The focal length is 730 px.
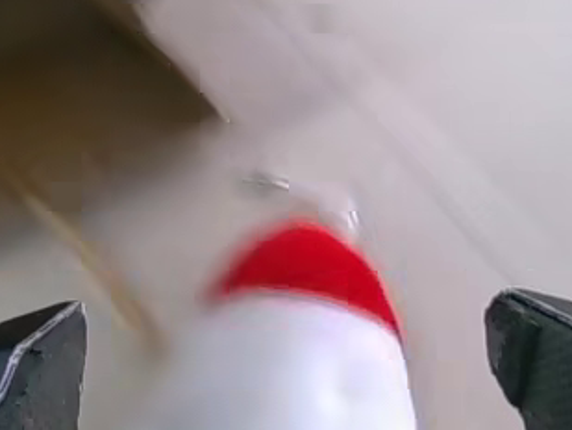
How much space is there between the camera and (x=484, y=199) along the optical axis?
23.2 cm

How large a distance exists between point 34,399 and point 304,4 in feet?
0.714

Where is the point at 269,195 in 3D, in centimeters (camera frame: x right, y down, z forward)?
(-0.5, -0.5, 21.2)

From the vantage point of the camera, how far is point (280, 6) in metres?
0.265

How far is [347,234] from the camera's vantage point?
210mm

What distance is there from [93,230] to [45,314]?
100 mm

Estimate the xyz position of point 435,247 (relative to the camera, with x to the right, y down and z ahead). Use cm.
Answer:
(4.3, 1.0, 21.5)

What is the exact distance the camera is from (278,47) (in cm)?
25.3

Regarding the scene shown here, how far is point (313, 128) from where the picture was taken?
0.234 metres

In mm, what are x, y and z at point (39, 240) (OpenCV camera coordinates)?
(-63, 6, 184)

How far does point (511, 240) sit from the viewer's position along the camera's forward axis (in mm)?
224

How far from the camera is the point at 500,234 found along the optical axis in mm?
224

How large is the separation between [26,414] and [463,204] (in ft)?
0.580

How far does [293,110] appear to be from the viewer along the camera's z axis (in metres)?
0.237

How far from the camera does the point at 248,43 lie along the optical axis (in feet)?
0.821
